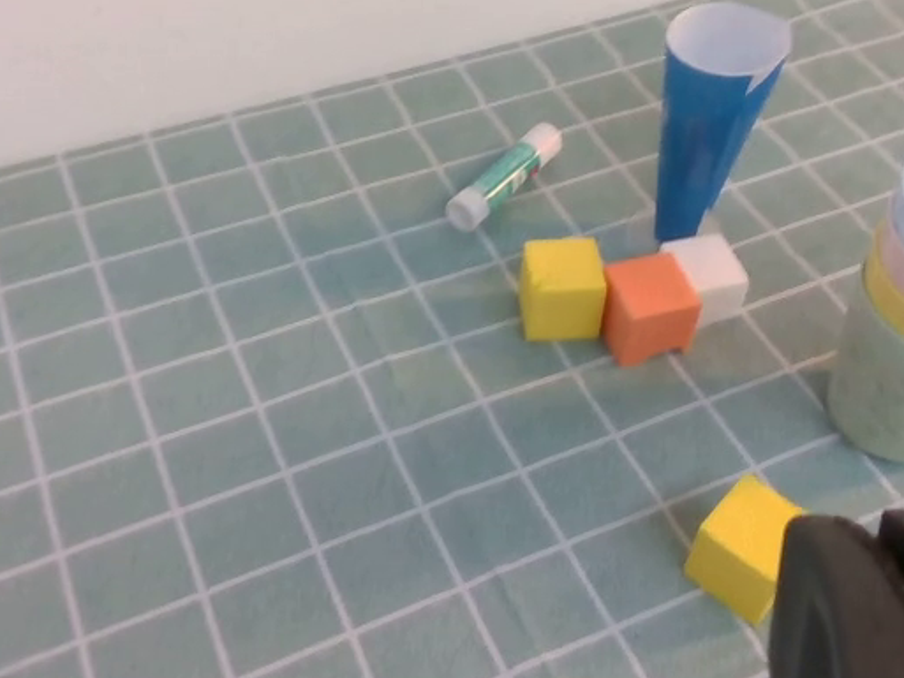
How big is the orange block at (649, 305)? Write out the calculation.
Actual size ≈ 4.7 cm
Edges: (638, 259), (661, 353)
Size in pixels = √((661 - 638)² + (353 - 259)²) = 97 px
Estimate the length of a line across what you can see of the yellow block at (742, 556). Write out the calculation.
Actual size ≈ 4.9 cm
Edges: (715, 596), (784, 498)
Size in pixels = √((784 - 715)² + (596 - 498)²) = 120 px
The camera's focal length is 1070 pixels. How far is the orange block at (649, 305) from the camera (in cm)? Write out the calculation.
Distance = focal length × actual size / size in pixels = 1070 × 4.7 / 97 = 51.8 cm
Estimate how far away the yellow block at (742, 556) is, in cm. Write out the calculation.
Distance = focal length × actual size / size in pixels = 1070 × 4.9 / 120 = 43.7 cm
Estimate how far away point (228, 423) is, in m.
0.504
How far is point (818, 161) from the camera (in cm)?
62.9
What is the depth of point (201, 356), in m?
0.531
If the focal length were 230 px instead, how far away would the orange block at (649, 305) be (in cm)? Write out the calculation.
Distance = focal length × actual size / size in pixels = 230 × 4.7 / 97 = 11.1 cm
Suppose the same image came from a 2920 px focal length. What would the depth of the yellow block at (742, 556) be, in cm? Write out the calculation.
Distance = focal length × actual size / size in pixels = 2920 × 4.9 / 120 = 119.2 cm
